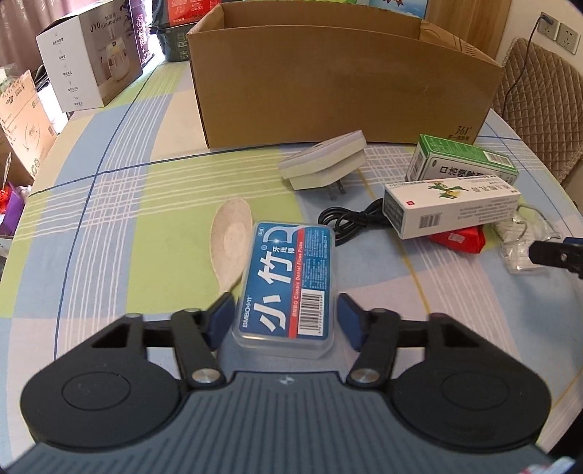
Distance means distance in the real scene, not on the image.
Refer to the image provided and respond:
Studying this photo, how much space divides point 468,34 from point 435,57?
2.491 ft

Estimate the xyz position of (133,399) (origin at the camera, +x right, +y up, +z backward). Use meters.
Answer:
(-0.035, -0.038, -0.046)

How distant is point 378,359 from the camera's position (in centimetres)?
6.7

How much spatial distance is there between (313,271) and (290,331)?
3.8cm

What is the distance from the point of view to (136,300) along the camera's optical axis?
174 mm

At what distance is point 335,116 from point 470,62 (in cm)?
16.4

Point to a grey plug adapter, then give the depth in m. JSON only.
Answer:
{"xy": [324, 160], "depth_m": 0.190}

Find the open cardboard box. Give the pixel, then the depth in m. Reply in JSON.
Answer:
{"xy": [343, 91], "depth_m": 0.226}

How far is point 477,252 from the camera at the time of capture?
0.18 m

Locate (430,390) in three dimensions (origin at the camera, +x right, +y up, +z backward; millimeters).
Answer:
(34, -37, -50)

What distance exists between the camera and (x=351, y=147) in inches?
7.88

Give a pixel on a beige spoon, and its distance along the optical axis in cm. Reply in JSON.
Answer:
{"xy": [230, 237], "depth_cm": 19.6}

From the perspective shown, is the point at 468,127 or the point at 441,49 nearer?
the point at 441,49

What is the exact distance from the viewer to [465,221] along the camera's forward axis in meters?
0.18

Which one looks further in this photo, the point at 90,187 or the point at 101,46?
the point at 101,46

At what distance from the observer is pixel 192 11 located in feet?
1.16

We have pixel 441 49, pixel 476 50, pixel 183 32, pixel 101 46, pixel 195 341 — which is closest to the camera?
pixel 195 341

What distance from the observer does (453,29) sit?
545 millimetres

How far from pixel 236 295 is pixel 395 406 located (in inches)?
5.69

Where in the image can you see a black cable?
[346,222]

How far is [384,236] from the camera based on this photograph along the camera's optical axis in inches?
8.36

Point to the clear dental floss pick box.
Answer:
[292, 277]
